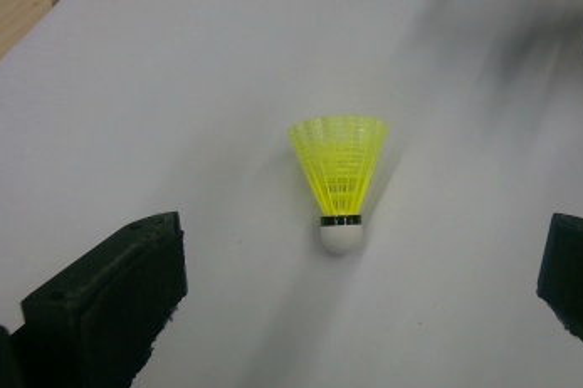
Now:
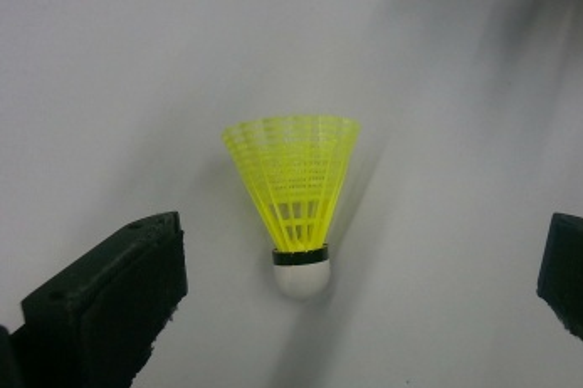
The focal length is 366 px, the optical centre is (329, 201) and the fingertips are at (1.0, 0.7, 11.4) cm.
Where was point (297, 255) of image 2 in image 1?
[339, 219]
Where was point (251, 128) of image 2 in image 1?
[312, 124]
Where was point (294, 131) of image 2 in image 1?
[343, 127]
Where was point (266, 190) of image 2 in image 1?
[320, 170]
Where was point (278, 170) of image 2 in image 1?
[329, 155]
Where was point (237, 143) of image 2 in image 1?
[300, 136]
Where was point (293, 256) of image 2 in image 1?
[336, 219]
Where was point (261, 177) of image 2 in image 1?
[317, 160]
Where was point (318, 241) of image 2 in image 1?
[355, 208]
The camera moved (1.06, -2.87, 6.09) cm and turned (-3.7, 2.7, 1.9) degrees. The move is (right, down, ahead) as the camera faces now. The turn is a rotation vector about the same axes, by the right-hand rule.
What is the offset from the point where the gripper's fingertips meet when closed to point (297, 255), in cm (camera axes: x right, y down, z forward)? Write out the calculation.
In image 1: (339, 219)
Lens distortion: small
Without the rotation = (339, 219) rotated by (3.7, -2.7, -1.9) degrees = (322, 195)
Parallax in y = 195 − 255 = -60 px
Pixels from centre = 195 − 201 = -6 px
Depth = (focal length × move down − pixels from centre × move ahead) / parallax = (366 × (-2.87) − (-6) × 6.09) / (-60) = (-1050.42 − (-36.54)) / (-60) = -1013.88 / (-60) = 16.9 cm
Right of the camera = (x − centre x) × depth / focal length = (297 − 329) × 16.9 / 366 = -1.5 cm
Down from the camera = (y − centre y) × depth / focal length = (255 − 201) × 16.9 / 366 = 2.5 cm
Offset = (right, down, depth) − fingertips = (-1.5, 2.5, 16.9) − (1.0, 0.7, 11.4) = (-2.5, 1.8, 5.5) cm
Is that point where the fingertips would close? no
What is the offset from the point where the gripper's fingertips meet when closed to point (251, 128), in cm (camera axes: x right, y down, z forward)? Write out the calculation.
In image 1: (312, 124)
Lens distortion: small
Without the rotation = (312, 124) rotated by (3.7, -2.7, -1.9) degrees = (291, 100)
Parallax in x = 291 − 251 = 40 px
Pixels from centre = 291 − 329 = -38 px
Depth = (focal length × move right − pixels from centre × move ahead) / parallax = (366 × 1.06 − (-38) × 6.09) / 40 = (387.96 − (-231.42)) / 40 = 619.38 / 40 = 15.5 cm
Right of the camera = (x − centre x) × depth / focal length = (251 − 329) × 15.5 / 366 = -3.3 cm
Down from the camera = (y − centre y) × depth / focal length = (128 − 201) × 15.5 / 366 = -3.1 cm
Offset = (right, down, depth) − fingertips = (-3.3, -3.1, 15.5) − (1.0, 0.7, 11.4) = (-4.3, -3.8, 4.1) cm
Is that point where the fingertips would close? no
